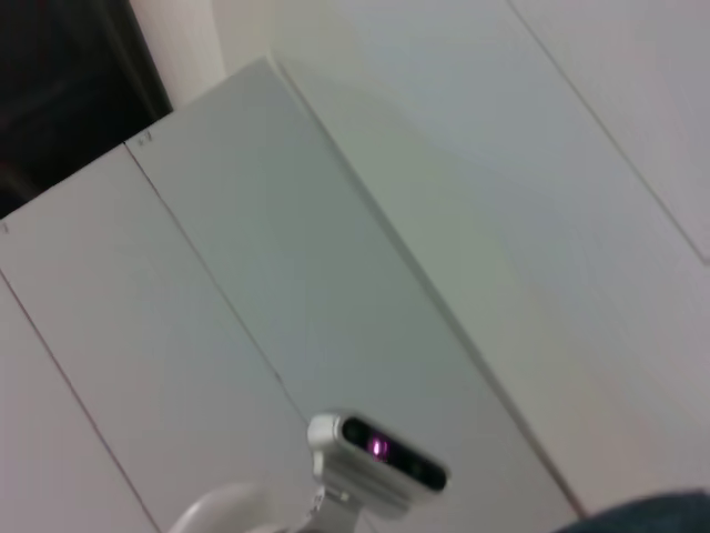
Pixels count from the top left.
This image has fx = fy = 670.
[INFO] depth of the point at (143, 23): 2.79 m.
[INFO] camera range to the point at (166, 446): 1.41 m.
[INFO] the point at (163, 492) depth from viewpoint: 1.40 m.
[INFO] the point at (103, 180) camera range: 1.48 m.
